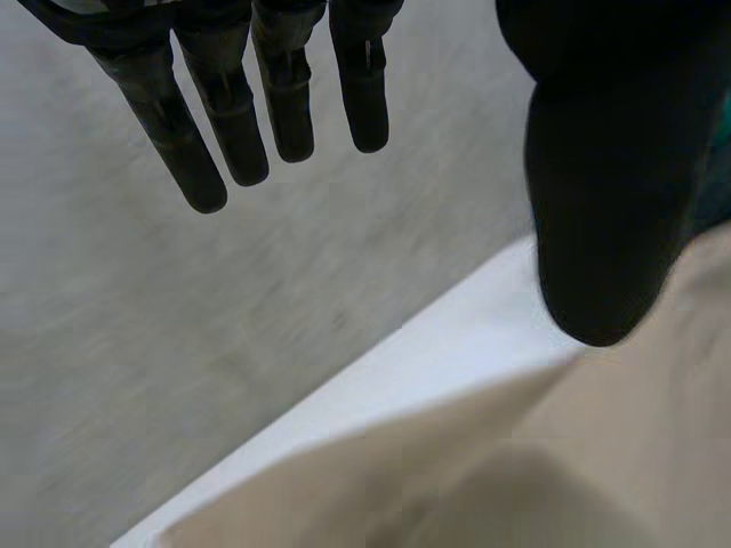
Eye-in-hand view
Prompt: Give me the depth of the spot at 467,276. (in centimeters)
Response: Its depth is about 86.3 cm.

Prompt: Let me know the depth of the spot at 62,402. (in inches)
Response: Approximately 20.6 in.

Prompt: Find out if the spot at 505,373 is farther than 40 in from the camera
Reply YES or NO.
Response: NO.

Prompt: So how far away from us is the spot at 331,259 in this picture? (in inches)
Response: Maybe 28.4 in.

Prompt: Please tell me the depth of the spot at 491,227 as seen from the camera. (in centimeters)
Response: The camera is 91.5 cm from the spot at 491,227.

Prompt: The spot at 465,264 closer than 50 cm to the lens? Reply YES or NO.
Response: NO.

